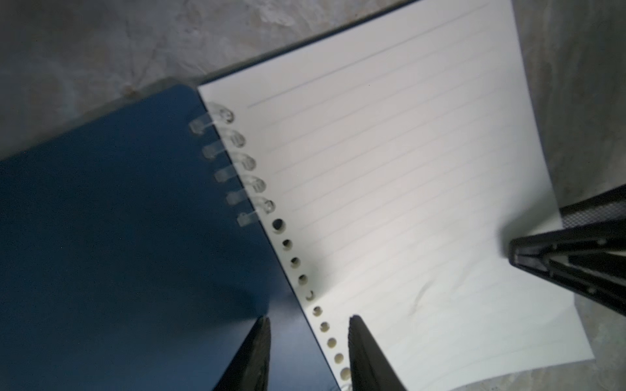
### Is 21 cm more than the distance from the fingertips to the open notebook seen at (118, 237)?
Yes

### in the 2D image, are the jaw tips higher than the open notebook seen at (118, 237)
No

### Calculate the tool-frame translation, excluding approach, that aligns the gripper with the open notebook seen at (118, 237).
Left: 8.2 cm and up: 3.2 cm

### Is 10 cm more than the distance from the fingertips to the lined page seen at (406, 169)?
Yes

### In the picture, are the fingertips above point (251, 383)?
Yes

